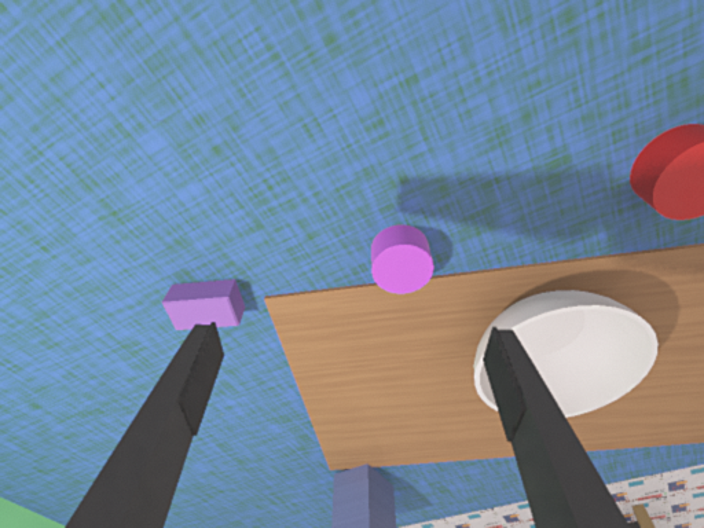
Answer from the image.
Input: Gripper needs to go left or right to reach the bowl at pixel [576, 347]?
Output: Should be right.
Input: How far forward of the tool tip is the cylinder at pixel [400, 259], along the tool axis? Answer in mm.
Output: The cylinder at pixel [400, 259]: 91 mm.
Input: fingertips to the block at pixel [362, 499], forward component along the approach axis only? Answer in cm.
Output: About 7.5 cm, forward only.
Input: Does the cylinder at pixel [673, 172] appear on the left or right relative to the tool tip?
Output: I'd say right.
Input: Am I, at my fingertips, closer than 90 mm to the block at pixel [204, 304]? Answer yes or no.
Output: no
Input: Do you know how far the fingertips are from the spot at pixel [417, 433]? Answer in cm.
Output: About 26.7 cm.
